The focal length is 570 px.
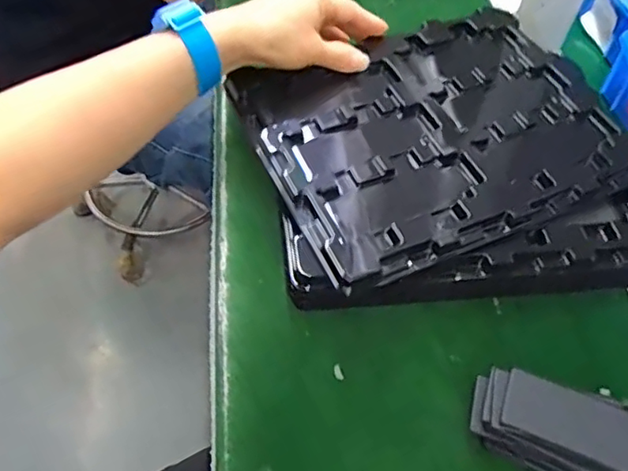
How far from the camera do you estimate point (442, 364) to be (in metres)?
0.380

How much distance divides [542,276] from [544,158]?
94mm

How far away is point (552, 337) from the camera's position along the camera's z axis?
40.3 centimetres

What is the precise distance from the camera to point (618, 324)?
409mm

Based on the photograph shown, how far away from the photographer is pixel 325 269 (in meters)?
0.371

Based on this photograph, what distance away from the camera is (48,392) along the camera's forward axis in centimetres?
119.3

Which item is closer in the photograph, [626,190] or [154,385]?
[626,190]

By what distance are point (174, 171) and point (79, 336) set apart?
1.743 feet

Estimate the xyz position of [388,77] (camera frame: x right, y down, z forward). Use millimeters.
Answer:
(62, -132, 475)

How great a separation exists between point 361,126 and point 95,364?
0.991 meters

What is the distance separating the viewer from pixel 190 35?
393 millimetres

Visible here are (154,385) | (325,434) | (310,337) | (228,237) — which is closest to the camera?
(325,434)

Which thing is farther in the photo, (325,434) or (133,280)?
(133,280)

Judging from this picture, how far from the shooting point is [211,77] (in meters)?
0.418

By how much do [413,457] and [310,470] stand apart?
0.063m

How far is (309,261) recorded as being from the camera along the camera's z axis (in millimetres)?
373

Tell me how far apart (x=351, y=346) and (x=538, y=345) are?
0.133m

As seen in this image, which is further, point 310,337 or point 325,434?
point 310,337

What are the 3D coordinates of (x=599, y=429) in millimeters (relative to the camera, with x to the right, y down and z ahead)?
(163, 111, 327)

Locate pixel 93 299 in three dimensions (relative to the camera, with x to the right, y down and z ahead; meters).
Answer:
(-0.470, 0.136, 1.222)

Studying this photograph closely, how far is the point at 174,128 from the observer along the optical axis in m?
0.858

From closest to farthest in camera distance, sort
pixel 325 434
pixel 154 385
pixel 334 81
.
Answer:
1. pixel 325 434
2. pixel 334 81
3. pixel 154 385

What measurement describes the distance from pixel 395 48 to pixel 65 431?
1.068 meters
